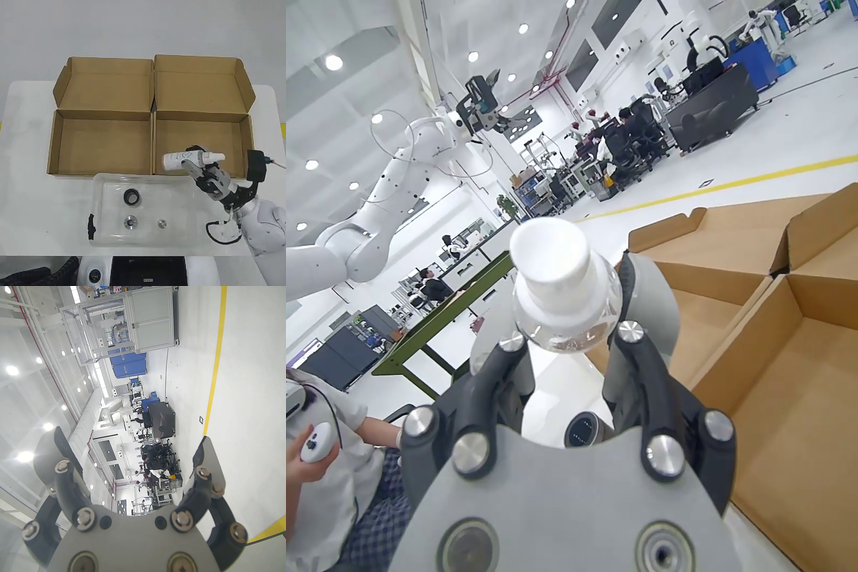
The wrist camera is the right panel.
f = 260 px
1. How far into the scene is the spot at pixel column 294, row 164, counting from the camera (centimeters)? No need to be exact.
365cm
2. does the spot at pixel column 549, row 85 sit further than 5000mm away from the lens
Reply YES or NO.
YES
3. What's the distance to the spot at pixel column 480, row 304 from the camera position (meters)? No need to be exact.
2.14m
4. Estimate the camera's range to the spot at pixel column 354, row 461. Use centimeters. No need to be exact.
64cm
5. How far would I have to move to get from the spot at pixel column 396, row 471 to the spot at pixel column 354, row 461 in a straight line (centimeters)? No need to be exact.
11cm
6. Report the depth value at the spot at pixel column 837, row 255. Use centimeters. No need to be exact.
25cm
